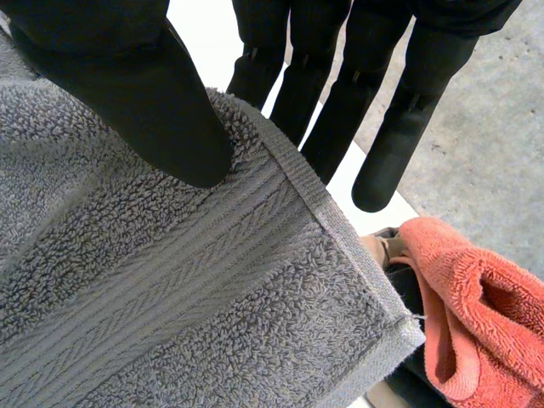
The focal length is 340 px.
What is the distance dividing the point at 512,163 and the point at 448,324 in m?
0.47

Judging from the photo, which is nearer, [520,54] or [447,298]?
[447,298]

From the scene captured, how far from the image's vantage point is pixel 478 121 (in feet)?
1.85

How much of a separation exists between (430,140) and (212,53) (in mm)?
411

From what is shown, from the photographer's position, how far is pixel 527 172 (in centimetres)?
55.6

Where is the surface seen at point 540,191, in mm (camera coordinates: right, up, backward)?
(456, 16, -558)

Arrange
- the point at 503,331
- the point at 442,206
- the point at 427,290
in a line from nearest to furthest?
1. the point at 503,331
2. the point at 427,290
3. the point at 442,206

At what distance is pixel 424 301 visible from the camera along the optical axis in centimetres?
24.6

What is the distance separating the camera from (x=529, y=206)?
22.51 inches

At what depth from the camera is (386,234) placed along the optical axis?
1.447ft

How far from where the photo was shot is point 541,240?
0.58 meters

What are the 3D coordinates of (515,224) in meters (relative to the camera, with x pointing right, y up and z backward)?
(0.439, -0.042, -0.591)

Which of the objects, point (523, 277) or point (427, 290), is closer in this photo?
point (523, 277)

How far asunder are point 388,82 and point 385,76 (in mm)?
11

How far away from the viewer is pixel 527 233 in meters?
0.59

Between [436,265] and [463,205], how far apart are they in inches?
18.20

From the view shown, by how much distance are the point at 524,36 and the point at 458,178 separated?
238 millimetres

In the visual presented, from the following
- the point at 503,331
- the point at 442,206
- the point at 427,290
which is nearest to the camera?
the point at 503,331

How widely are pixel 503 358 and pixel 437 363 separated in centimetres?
3.7

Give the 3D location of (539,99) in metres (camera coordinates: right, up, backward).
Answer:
(0.421, 0.159, -0.517)

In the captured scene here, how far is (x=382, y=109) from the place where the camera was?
0.63 metres

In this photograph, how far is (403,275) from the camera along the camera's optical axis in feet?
0.93
